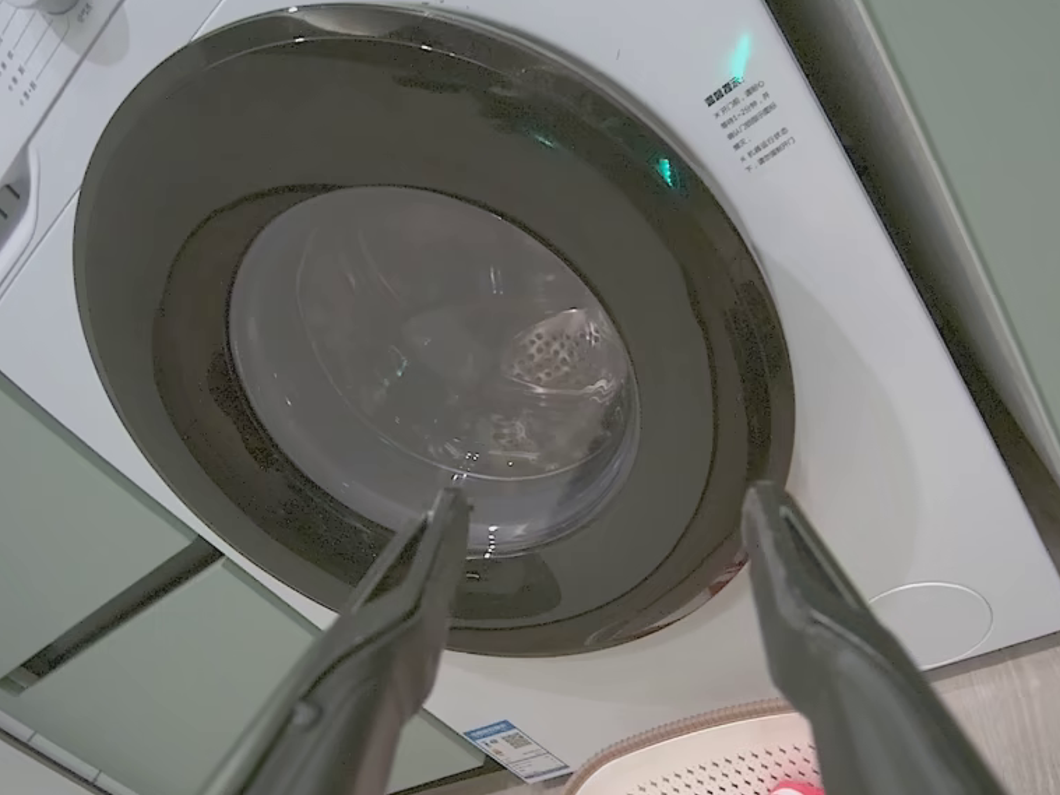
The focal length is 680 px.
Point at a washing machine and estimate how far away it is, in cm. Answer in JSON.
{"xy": [355, 176], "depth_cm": 38.5}
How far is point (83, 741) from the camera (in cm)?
88.0
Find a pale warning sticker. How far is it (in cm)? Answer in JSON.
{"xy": [746, 111], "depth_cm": 35.7}
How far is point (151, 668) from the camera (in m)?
0.746
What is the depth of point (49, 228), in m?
0.443
